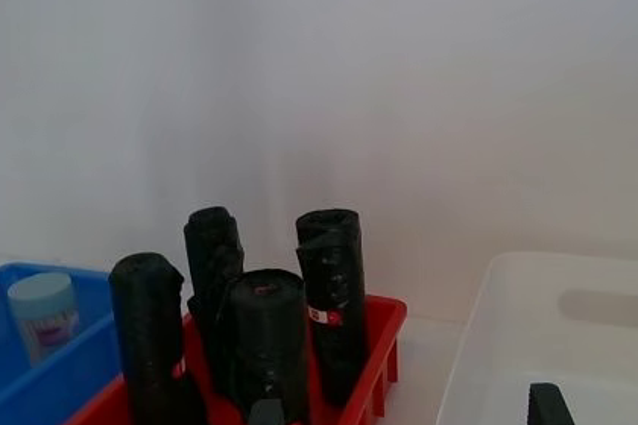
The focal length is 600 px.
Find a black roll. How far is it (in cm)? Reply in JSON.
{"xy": [328, 234], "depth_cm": 42.6}
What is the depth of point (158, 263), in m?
0.372
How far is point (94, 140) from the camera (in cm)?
65.6
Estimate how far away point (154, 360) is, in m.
0.376
